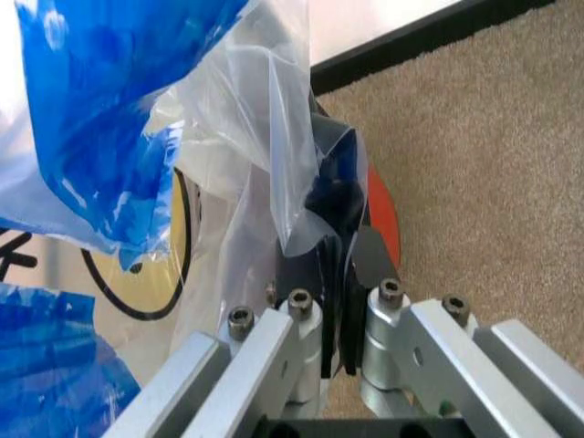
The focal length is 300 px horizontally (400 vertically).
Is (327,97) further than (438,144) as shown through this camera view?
Yes

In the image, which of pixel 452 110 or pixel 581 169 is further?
pixel 452 110

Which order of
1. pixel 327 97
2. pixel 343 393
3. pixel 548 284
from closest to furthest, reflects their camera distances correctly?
1. pixel 548 284
2. pixel 343 393
3. pixel 327 97

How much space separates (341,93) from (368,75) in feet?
0.153

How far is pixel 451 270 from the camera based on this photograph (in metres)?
0.370

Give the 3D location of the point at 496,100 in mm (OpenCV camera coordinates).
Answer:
(271, -116, 383)

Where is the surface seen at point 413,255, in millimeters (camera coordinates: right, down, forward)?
(166, 35, 394)

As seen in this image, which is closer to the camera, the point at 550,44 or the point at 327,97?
the point at 550,44

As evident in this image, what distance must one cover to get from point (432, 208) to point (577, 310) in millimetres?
162

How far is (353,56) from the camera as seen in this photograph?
0.447m

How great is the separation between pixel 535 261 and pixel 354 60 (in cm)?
30.7

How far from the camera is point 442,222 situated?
0.387 m

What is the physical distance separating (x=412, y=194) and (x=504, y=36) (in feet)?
0.642

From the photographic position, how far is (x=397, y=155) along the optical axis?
431mm

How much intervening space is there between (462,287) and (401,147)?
165 millimetres

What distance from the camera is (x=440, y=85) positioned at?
0.420 m

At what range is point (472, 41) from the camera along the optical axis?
16.06 inches

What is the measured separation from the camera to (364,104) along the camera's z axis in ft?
1.544

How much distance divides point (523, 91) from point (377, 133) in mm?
182

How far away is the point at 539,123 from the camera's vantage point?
0.356 m

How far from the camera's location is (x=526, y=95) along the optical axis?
0.368 m

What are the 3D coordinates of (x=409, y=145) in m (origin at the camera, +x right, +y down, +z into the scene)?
(0.173, -0.080, 0.426)

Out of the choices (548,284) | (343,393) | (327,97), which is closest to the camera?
(548,284)
